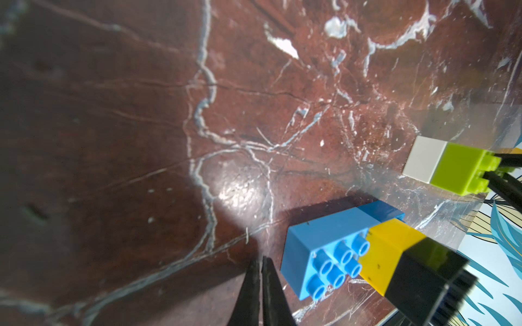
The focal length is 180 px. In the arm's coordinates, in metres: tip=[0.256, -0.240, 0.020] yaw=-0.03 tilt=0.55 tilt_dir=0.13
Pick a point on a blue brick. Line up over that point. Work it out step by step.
Blue brick: pixel (325, 246)
Spot straight below the gripper: (255, 258)
Error right in the image ~ 0.030 m
Error up in the image ~ 0.010 m
Image right, in the arm's axes = (cos(yaw), sin(yaw)) = (cos(-0.03), sin(-0.03)) = (1.000, -0.030)
Image up, in the arm's axes = (-sin(yaw), cos(yaw)) = (0.030, 1.000)
Move = error right * image right + error up * image up = 0.030 * (1.000, -0.030) + 0.010 * (0.030, 1.000) = (0.030, 0.009) m
Goal = tip + move = (0.256, -0.240) + (0.030, 0.009) = (0.286, -0.231) m
Length of the move = sqrt(0.030**2 + 0.009**2) = 0.031 m
Lined up before moving (within 0.02 m)? 0.031 >= 0.02, so no
